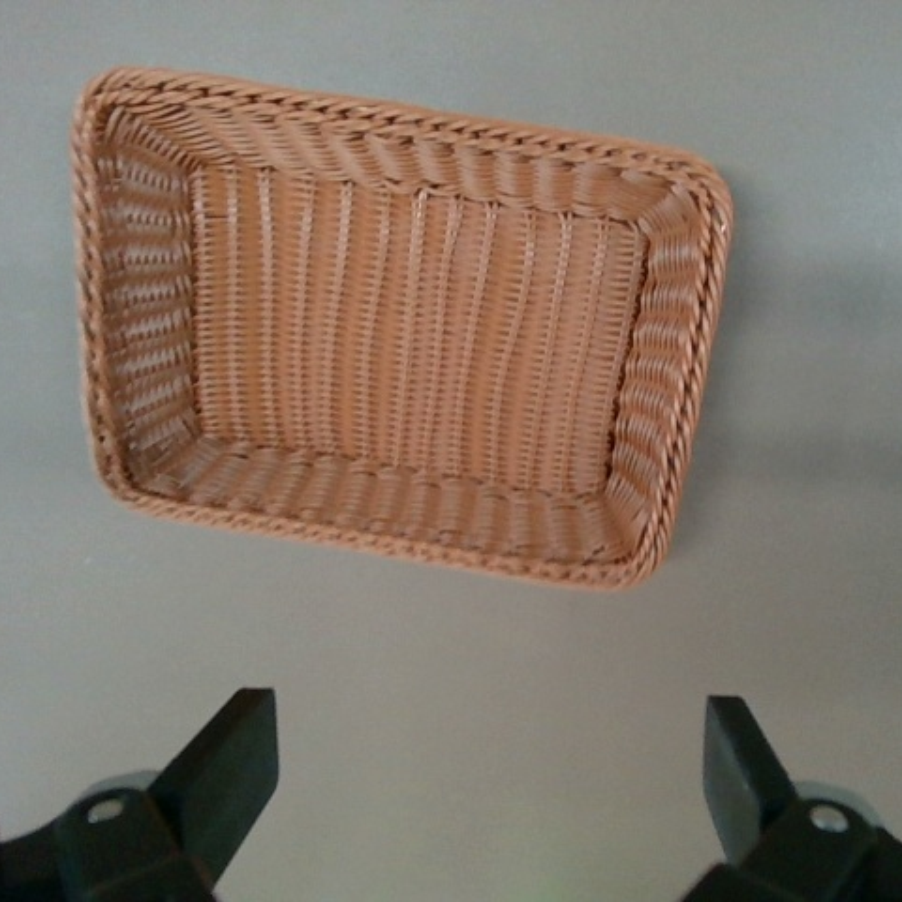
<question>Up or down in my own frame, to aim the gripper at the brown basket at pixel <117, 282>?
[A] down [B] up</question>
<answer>B</answer>
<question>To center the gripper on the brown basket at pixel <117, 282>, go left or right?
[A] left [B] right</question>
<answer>A</answer>
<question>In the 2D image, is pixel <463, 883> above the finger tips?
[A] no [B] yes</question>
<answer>A</answer>
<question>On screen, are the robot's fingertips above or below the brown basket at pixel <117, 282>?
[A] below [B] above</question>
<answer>A</answer>
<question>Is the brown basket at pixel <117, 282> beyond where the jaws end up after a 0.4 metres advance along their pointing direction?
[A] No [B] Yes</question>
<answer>A</answer>
